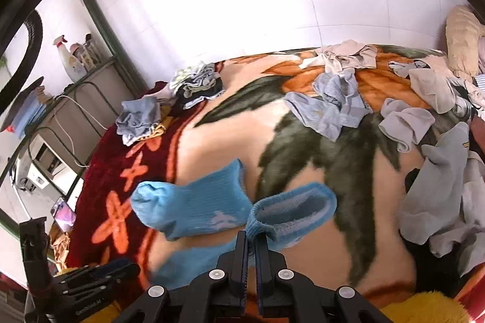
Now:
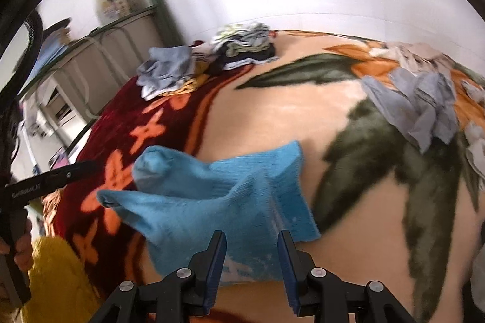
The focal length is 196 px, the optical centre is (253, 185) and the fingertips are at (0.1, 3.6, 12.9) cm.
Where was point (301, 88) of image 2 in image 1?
[240, 116]
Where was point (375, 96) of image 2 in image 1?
[295, 108]
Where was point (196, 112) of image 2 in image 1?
[169, 151]
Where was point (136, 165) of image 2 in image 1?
[133, 198]
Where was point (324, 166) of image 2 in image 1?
[259, 171]
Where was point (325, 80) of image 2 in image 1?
[259, 105]
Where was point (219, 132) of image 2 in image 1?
[188, 163]
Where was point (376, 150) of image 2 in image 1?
[295, 149]
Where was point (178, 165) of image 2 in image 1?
[164, 192]
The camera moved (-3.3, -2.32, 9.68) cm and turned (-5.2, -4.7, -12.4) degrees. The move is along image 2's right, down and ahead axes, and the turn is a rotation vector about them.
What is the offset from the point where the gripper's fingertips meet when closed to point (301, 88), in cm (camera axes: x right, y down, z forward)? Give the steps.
Same point in image 1: (240, 116)
Lens distortion: too large to triangulate
Depth ≈ 25.9 cm
Right of the camera ≈ 7.1 cm
Down from the camera ≈ -14.4 cm
Offset = (right, down, depth) - fingertips = (7.1, -14.4, 25.9) - (0.1, 3.6, 12.9) = (7.0, -18.0, 13.0) cm
If I closed now, would that point be between the fingertips? no
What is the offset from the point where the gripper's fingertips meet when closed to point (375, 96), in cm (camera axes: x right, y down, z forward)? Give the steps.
Same point in image 1: (295, 108)
Lens distortion: too large to triangulate
Depth ≈ 20.3 cm
Right of the camera ≈ 16.2 cm
Down from the camera ≈ -11.8 cm
Offset = (right, down, depth) - fingertips = (16.2, -11.8, 20.3) - (0.1, 3.6, 12.9) = (16.1, -15.4, 7.4) cm
If I closed now, would that point be between the fingertips? no
